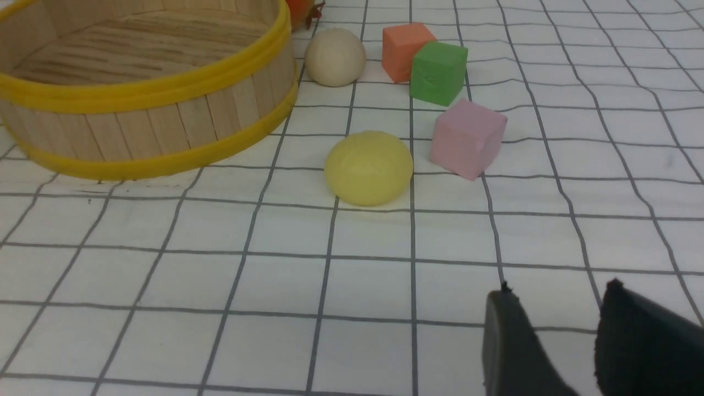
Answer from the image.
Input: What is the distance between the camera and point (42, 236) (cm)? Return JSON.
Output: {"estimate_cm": 30.5}
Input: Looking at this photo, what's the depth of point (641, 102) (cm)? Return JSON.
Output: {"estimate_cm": 39.2}
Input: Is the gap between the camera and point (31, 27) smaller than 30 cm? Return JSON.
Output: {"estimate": false}
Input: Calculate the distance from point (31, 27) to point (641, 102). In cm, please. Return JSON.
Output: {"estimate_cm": 48.5}
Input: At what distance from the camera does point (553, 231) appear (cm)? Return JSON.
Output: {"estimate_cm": 29.4}
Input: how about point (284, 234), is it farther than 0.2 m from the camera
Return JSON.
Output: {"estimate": true}
